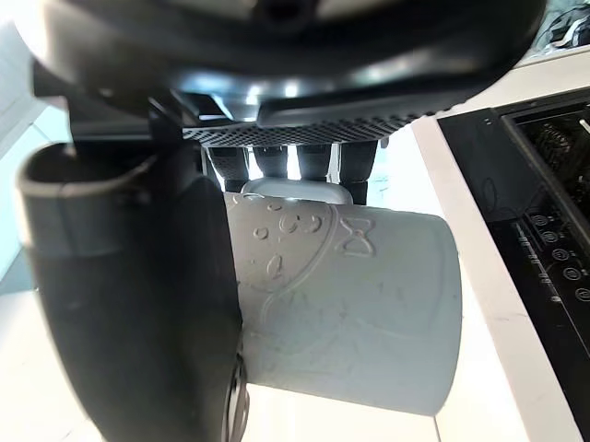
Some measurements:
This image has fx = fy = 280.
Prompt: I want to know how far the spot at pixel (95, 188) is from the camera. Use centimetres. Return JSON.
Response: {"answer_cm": 3.9}

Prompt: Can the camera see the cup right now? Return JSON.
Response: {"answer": true}

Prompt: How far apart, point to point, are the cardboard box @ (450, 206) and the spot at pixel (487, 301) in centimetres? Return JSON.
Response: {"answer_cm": null}

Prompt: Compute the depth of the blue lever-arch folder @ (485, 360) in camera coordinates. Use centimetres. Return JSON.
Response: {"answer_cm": null}

